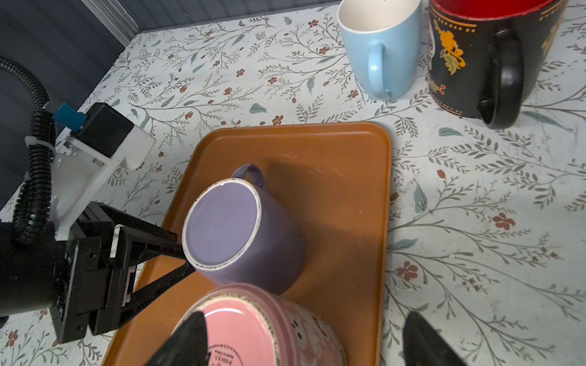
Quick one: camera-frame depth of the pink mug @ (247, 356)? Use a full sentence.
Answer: The pink mug @ (247, 356) lies at roughly 0.155 meters from the camera.
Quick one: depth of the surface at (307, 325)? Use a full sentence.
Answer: The surface at (307, 325) lies at roughly 0.182 meters from the camera.
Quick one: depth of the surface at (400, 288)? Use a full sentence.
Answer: The surface at (400, 288) lies at roughly 0.248 meters from the camera.
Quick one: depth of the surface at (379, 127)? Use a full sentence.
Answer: The surface at (379, 127) lies at roughly 0.311 meters from the camera.
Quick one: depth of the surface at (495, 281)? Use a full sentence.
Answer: The surface at (495, 281) lies at roughly 0.224 meters from the camera.
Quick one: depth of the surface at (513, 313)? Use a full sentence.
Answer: The surface at (513, 313) lies at roughly 0.212 meters from the camera.
